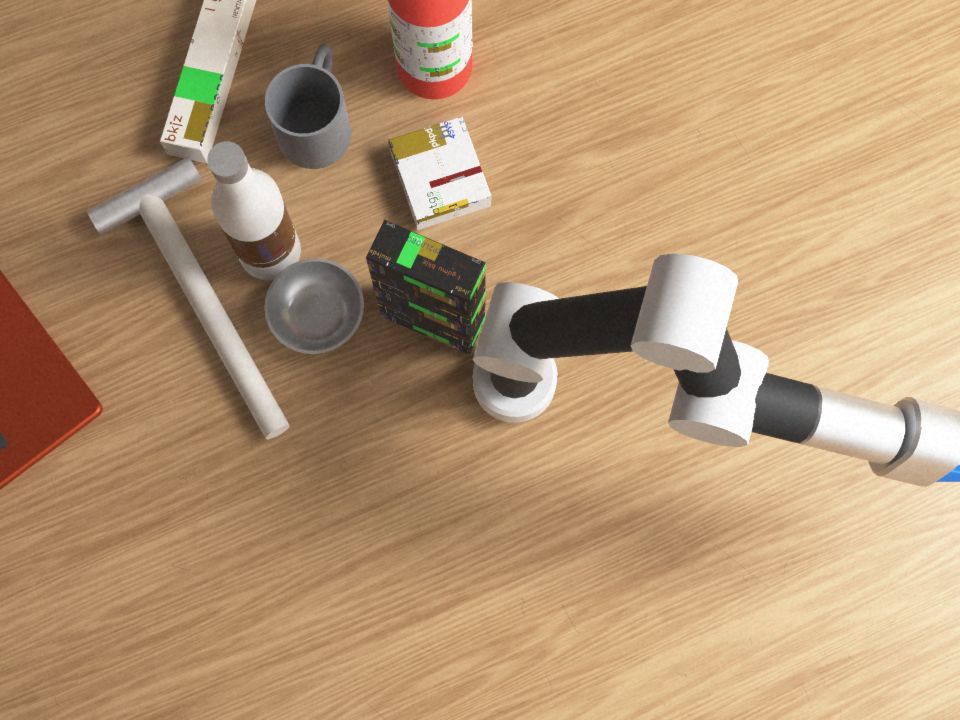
Question: i need the depth for the mug @ (309, 111)
Round it.
Answer: I'd say 4 feet.

Question: Estimate depth: the point at (502, 304). Round it.
Answer: Estimated at 4 feet.

Question: Please report the distance between the lens and the bottle @ (251, 213). Round it.
Answer: The camera is 4 feet from the bottle @ (251, 213).

